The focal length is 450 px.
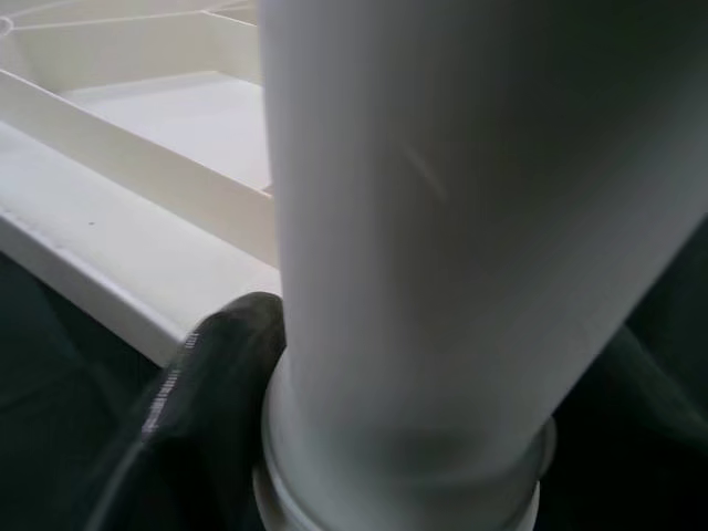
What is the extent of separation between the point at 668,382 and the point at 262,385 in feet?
0.185

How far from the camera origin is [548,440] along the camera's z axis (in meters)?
0.060

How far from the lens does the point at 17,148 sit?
8.44 inches

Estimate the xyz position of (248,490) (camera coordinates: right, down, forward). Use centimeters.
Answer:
(-1.5, 3.3, 6.2)

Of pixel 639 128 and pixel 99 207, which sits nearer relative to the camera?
pixel 639 128

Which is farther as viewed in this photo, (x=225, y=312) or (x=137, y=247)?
(x=137, y=247)

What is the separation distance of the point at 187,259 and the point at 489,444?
0.456ft

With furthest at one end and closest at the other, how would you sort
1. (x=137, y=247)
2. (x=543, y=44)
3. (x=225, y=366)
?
(x=137, y=247) → (x=225, y=366) → (x=543, y=44)

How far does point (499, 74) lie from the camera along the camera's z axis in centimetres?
4.0

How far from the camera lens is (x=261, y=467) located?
2.54 inches

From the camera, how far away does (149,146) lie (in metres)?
0.176

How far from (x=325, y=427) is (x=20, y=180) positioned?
20.8 cm

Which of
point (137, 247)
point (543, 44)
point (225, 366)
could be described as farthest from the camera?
point (137, 247)

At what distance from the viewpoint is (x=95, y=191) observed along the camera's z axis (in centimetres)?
19.5

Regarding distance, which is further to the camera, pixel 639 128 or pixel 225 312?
pixel 225 312

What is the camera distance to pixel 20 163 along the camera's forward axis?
206 millimetres

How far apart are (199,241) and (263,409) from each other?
0.406 feet

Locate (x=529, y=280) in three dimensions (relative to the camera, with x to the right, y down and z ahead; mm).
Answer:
(20, 2, 51)

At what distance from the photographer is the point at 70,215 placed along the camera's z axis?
0.180 meters

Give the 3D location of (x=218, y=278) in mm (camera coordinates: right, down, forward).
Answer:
(-49, 6, 161)

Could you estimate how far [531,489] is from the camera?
0.061 metres

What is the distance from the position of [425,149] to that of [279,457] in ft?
0.154
